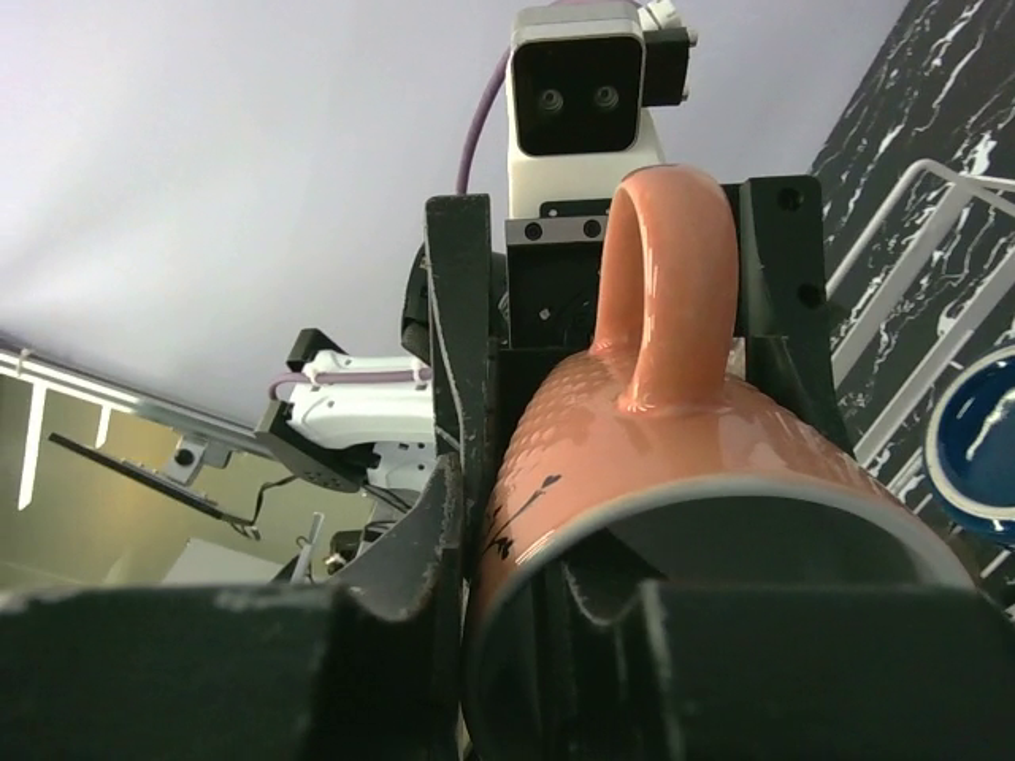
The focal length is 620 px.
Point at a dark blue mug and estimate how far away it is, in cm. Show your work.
Position in the image: (971, 428)
Endpoints: (969, 367), (969, 531)
Size in the image = 531 − 367 = 164 px
True size ≈ 6.7 cm
Depth = focal length × true size / size in the image = 620 × 6.7 / 164 = 25.3 cm
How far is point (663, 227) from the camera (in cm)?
10.6
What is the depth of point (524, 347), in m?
0.222
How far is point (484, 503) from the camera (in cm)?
12.9
